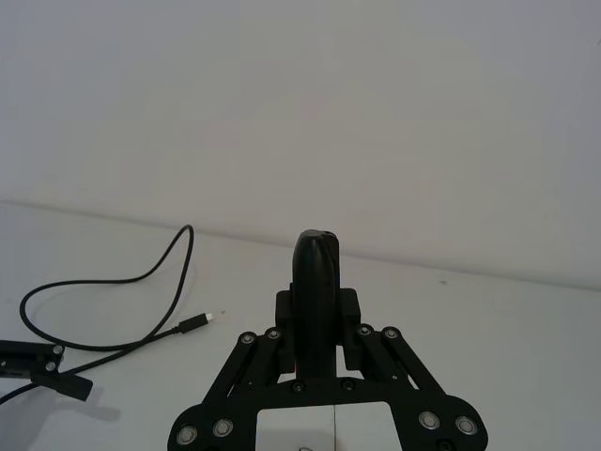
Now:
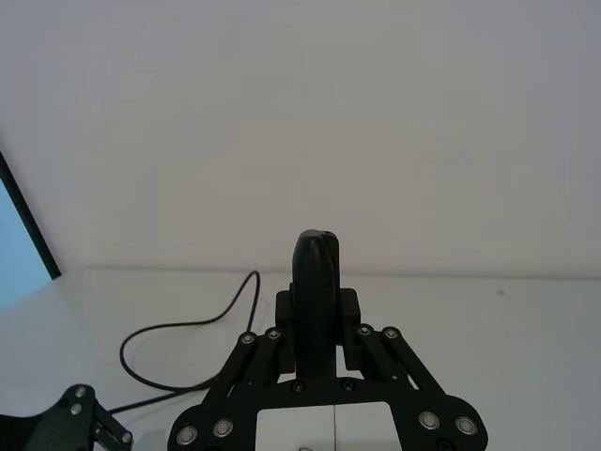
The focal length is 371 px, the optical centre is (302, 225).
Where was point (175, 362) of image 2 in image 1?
[89, 320]
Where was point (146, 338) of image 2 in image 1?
[55, 294]
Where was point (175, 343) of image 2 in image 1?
[90, 300]
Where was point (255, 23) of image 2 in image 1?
out of view
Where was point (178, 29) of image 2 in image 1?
out of view
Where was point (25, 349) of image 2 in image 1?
out of view
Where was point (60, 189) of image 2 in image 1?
out of view
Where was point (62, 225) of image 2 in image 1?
out of view
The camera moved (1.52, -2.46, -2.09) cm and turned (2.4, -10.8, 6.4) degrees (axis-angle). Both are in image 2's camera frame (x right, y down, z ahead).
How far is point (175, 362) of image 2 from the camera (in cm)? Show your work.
Match in image 1: (89, 320)
Lens distortion: small
With the camera's turn undone = (89, 320) rotated by (-2.4, 10.8, -6.4) degrees = (183, 346)
Disparity in y = 346 - 362 = -16 px
Pixels from centre = 346 - 225 = 121 px
Depth = (focal length · move down - pixels from centre · move ahead) / disparity = (371 · (-2.46) - 121 · (-2.09)) / (-16) = (-912.66 - (-252.89)) / (-16) = -659.77 / (-16) = 41.2 cm
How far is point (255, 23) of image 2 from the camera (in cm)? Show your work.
Match in image 1: out of view, so can't triangulate
Depth by eye ≈ 48.8 cm
